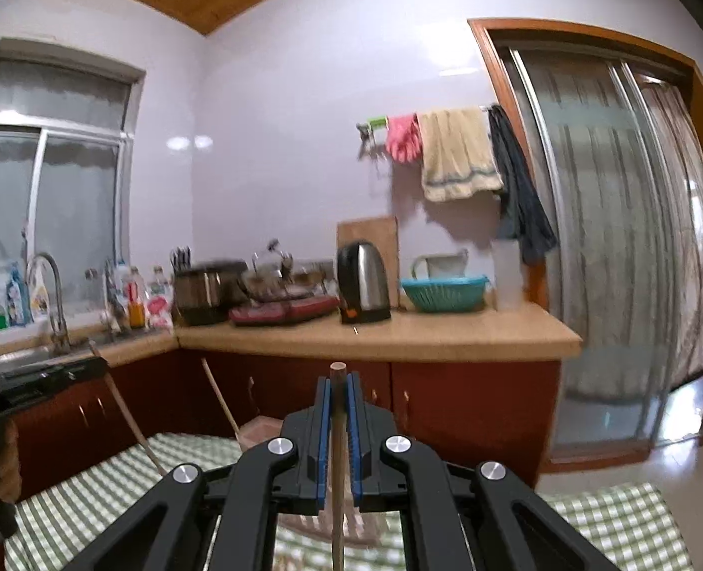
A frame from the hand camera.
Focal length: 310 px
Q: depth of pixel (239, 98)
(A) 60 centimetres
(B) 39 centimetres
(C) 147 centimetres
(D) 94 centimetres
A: C
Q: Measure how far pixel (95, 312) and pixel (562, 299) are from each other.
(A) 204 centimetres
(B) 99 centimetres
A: A
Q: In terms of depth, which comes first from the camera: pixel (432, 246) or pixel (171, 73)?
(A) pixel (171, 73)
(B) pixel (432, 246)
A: B
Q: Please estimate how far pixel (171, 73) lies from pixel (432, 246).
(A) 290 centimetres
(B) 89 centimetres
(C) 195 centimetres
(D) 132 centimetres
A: C
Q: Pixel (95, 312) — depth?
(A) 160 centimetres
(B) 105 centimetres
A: B
